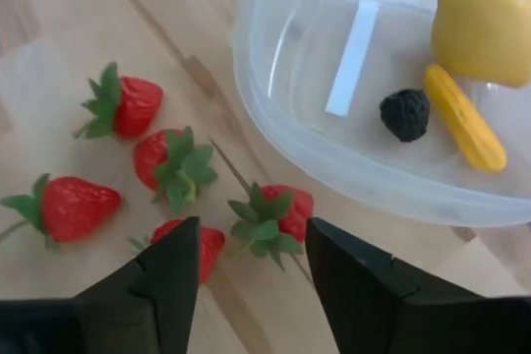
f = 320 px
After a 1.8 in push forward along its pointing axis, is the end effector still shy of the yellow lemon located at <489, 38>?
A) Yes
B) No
A)
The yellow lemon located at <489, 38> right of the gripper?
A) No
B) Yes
B)
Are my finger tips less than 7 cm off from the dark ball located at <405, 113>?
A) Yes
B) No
B)
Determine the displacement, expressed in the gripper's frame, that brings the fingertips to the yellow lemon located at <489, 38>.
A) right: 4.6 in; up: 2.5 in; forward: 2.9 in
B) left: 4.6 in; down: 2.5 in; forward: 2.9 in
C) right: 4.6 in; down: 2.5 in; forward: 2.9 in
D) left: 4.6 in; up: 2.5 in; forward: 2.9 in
A)
